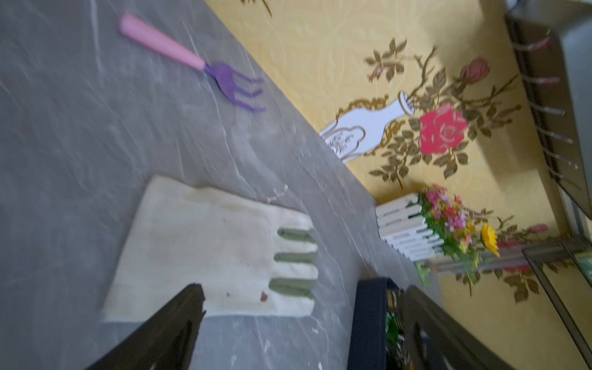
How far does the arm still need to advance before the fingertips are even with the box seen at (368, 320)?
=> 15.0 centimetres in the pointing direction.
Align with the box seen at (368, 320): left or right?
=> I'm going with right.
